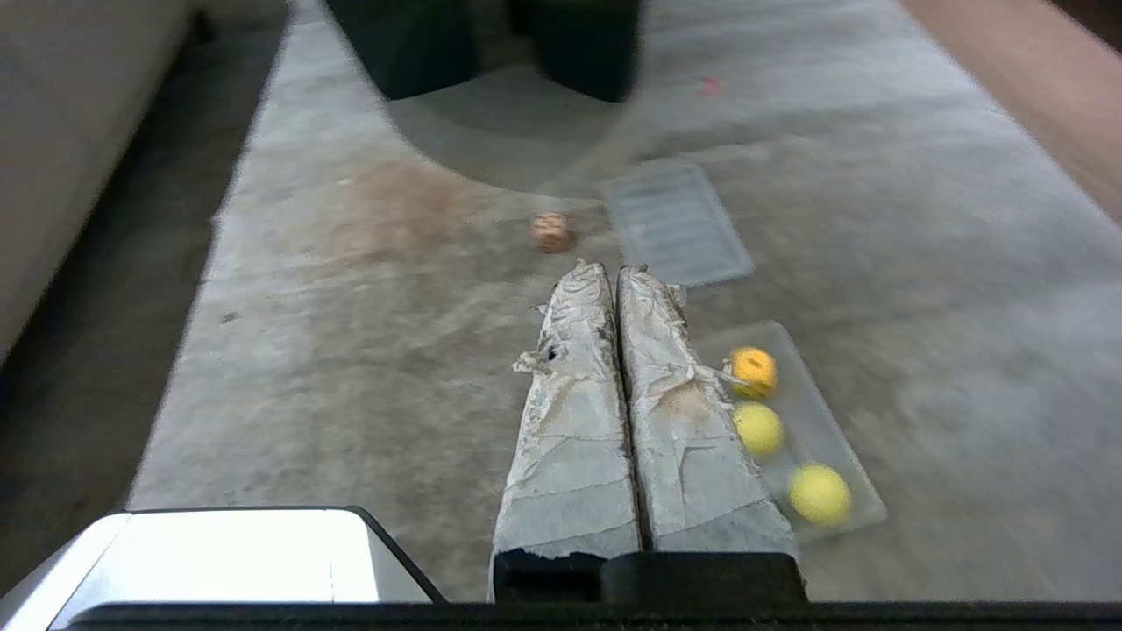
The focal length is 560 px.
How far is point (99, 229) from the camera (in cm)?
111.6
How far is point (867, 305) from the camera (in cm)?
85.1
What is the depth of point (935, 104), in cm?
111.4
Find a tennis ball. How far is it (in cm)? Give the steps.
Location: (820, 498)
Endpoints: (801, 516), (840, 477)
Span in the image = sqrt((840 - 801)^2 + (516 - 477)^2) = 55 px
Real span ≈ 6.4 cm
Depth = focal length * real span / span in the image = 560 * 6.4 / 55 = 65.2 cm
